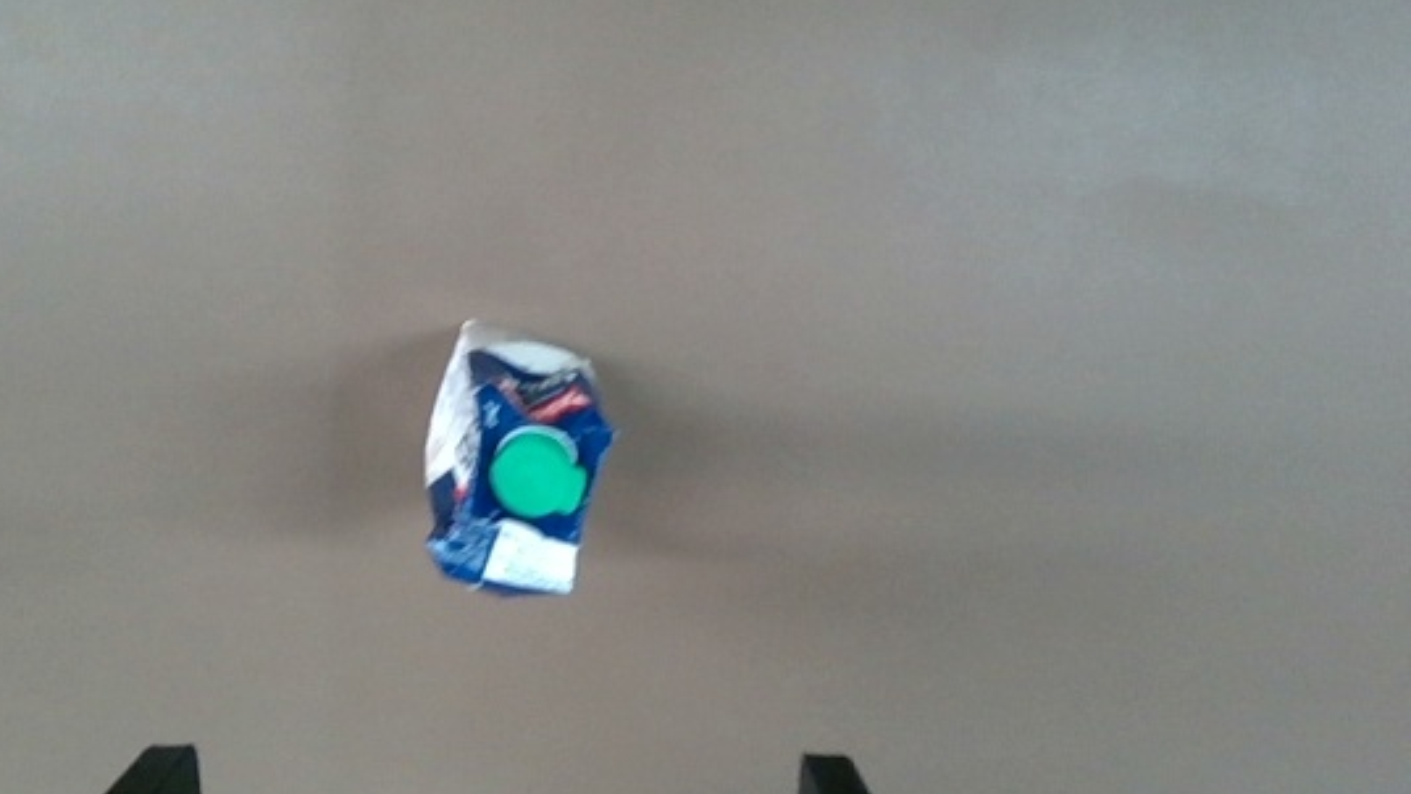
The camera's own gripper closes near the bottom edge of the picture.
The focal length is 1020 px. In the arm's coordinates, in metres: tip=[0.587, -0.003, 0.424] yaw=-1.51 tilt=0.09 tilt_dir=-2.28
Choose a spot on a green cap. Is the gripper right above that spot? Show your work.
Green cap: pixel (537, 482)
Where the gripper would land: (504, 458)
Offset right in the picture ≈ 0.012 m
Offset up in the picture ≈ -0.010 m
Picture right, in the arm's axes = (cos(yaw), sin(yaw)) = (cos(-1.51), sin(-1.51)) = (0.061, -0.998)
Picture up, in the arm's axes = (-sin(yaw), cos(yaw)) = (0.998, 0.061)
Move = offset right · picture right + offset up · picture up = 0.012 · (0.061, -0.998) + (-0.010) · (0.998, 0.061) = (-0.009, -0.013) m
New position = tip + move = (0.587, -0.003) + (-0.009, -0.013) = (0.578, -0.016) m
Distance to move = √((-0.009)² + (-0.013)²) = 0.016 m
Lined up (within 0.02 m)? 0.016 < 0.02, so yes
